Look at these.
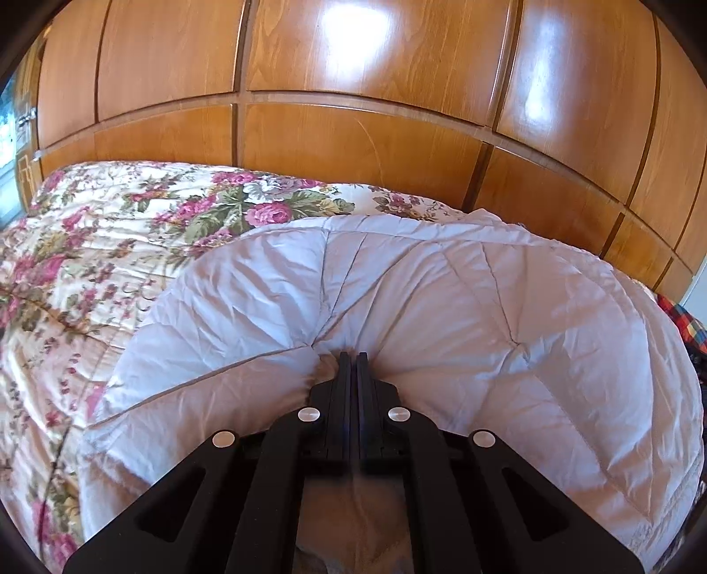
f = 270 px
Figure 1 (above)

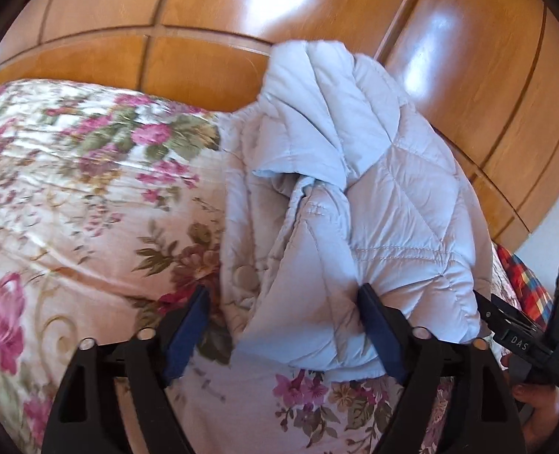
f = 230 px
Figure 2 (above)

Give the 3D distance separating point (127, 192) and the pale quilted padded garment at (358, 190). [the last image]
about 7.0 inches
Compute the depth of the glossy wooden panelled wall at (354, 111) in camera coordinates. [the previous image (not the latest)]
about 13.2 inches
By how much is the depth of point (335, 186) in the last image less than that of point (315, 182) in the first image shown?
9.3 inches
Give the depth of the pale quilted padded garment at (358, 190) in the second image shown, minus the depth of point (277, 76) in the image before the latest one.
-6.7 inches
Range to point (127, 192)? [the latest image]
about 6.4 inches
